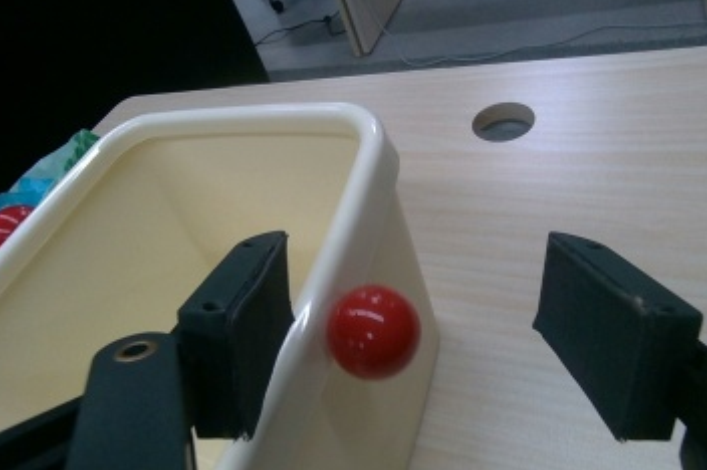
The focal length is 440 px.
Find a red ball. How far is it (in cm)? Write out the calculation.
Position in the image: (374, 320)
Endpoints: (373, 286), (373, 378)
Apparent size = 378 - 286 = 92 px
Physical size: about 2.4 cm
Depth = focal length * physical size / apparent size = 440 * 2.4 / 92 = 11.5 cm
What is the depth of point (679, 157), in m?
0.28
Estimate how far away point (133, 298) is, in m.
0.23
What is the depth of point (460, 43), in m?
1.63
